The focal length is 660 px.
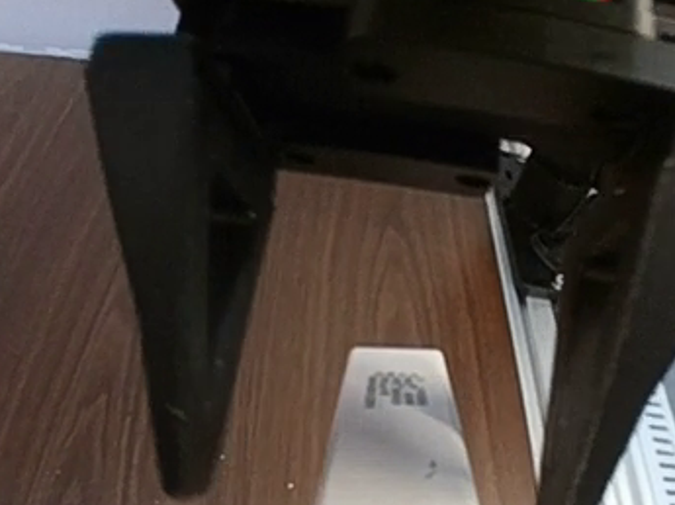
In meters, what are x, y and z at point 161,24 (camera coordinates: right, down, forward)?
(-0.192, -0.249, 0.675)

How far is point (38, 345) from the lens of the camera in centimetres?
38.7

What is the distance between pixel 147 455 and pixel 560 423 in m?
0.29

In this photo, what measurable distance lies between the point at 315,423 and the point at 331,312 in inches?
3.66

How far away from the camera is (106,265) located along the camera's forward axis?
44.7cm

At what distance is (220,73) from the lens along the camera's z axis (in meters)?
0.11

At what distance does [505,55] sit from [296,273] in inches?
15.51

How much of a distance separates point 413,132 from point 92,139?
47.8cm

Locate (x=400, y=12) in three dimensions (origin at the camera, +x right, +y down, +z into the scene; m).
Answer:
(0.009, -0.035, 0.092)

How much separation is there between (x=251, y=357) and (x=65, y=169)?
9.47 inches

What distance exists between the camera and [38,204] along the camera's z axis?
0.48m

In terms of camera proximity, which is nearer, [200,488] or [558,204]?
[200,488]

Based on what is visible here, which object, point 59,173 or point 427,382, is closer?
point 427,382

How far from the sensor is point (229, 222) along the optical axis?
5.30 inches

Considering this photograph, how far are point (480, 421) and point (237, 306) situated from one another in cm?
31.5

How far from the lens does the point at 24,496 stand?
31.3 cm

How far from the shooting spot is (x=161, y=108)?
0.317 ft

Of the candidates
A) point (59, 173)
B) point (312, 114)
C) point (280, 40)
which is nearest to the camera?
point (280, 40)

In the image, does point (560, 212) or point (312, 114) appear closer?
point (312, 114)

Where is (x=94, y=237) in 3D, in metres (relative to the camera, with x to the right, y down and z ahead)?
(-0.178, -0.013, 0.464)

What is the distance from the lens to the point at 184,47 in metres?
0.10

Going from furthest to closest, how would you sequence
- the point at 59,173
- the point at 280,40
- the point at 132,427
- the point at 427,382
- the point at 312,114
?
the point at 59,173 → the point at 132,427 → the point at 427,382 → the point at 312,114 → the point at 280,40

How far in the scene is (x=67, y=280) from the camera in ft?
1.41
